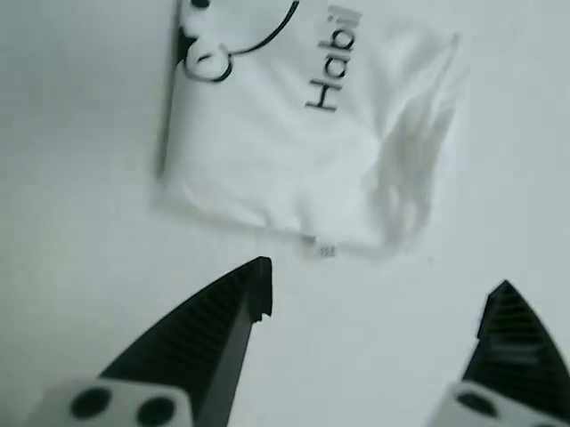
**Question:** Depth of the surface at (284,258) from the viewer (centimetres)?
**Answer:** roughly 25.9 cm

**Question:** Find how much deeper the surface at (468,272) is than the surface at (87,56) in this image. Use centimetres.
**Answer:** roughly 4.6 cm

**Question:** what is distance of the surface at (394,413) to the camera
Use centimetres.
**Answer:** roughly 28.3 cm

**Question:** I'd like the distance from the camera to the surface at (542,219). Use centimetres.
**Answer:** roughly 27.7 cm

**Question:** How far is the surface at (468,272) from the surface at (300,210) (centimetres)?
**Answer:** roughly 12.6 cm

